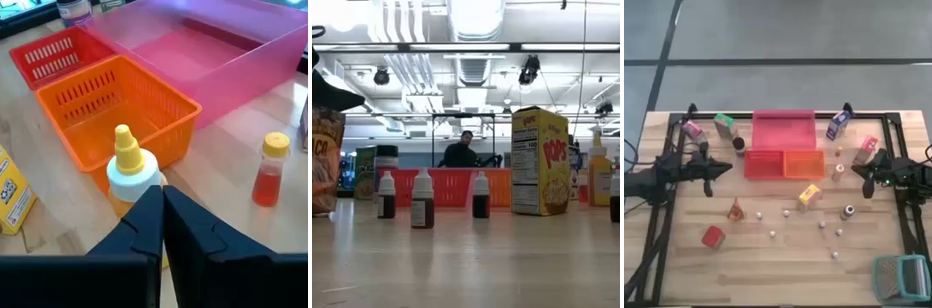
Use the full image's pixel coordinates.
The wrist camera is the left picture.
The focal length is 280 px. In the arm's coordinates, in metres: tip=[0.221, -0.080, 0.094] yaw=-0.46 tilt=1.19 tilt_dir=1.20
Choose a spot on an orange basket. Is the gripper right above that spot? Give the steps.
Orange basket: pixel (117, 109)
Spot straight below the gripper: (192, 300)
Offset right in the picture ≈ -0.063 m
Offset up in the picture ≈ 0.222 m
Picture right, in the arm's axes = (cos(yaw), sin(yaw)) = (cos(-0.46), sin(-0.46)) = (0.896, -0.444)
Picture up, in the arm's axes = (-sin(yaw), cos(yaw)) = (0.444, 0.896)
Move = offset right × picture right + offset up × picture up = -0.063 × (0.896, -0.444) + 0.222 × (0.444, 0.896) = (0.042, 0.227) m
Target = tip + move = (0.221, -0.080) + (0.042, 0.227) = (0.263, 0.147) m
Length of the move = √(0.042² + 0.227²) = 0.231 m
Lined up (within 0.02 m)? 0.231 ≥ 0.02, so no
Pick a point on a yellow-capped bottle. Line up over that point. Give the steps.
Yellow-capped bottle: pixel (128, 171)
Spot straight below the gripper: (192, 300)
Offset right in the picture ≈ -0.020 m
Offset up in the picture ≈ 0.028 m
Picture right, in the arm's axes = (cos(yaw), sin(yaw)) = (cos(-0.46), sin(-0.46)) = (0.896, -0.444)
Picture up, in the arm's axes = (-sin(yaw), cos(yaw)) = (0.444, 0.896)
Move = offset right × picture right + offset up × picture up = -0.020 × (0.896, -0.444) + 0.028 × (0.444, 0.896) = (-0.005, 0.034) m
Target = tip + move = (0.221, -0.080) + (-0.005, 0.034) = (0.216, -0.046) m
Length of the move = √((-0.005)² + 0.034²) = 0.034 m
Already lined up (within 0.02 m)? 0.034 ≥ 0.02, so no
